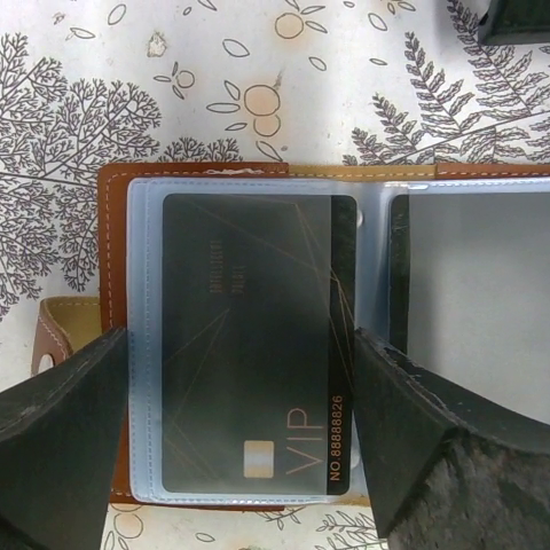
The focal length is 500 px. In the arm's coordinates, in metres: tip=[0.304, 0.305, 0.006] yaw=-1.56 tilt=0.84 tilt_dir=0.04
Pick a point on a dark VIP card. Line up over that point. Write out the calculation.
Dark VIP card: pixel (260, 249)
Where the gripper would land: (240, 341)
Gap right in the picture ≈ 0.006 m
Gap up in the picture ≈ 0.028 m
Picture right, in the arm's axes = (cos(yaw), sin(yaw)) = (cos(-1.56), sin(-1.56)) = (0.011, -1.000)
Picture up, in the arm's axes = (-sin(yaw), cos(yaw)) = (1.000, 0.011)
Move = gap right × picture right + gap up × picture up = 0.006 × (0.011, -1.000) + 0.028 × (1.000, 0.011) = (0.028, -0.006) m
New position = tip + move = (0.304, 0.305) + (0.028, -0.006) = (0.332, 0.299) m
Length of the move = √(0.028² + (-0.006)²) = 0.029 m
Lined up to begin with (within 0.02 m)? 0.029 ≥ 0.02, so no
